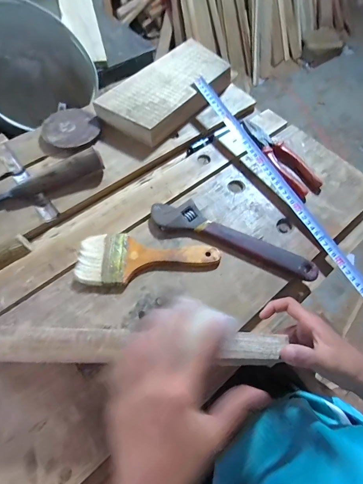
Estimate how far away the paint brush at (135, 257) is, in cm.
37.5
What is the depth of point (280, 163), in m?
0.463
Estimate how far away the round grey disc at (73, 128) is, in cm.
47.6
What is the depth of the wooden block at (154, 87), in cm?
51.8
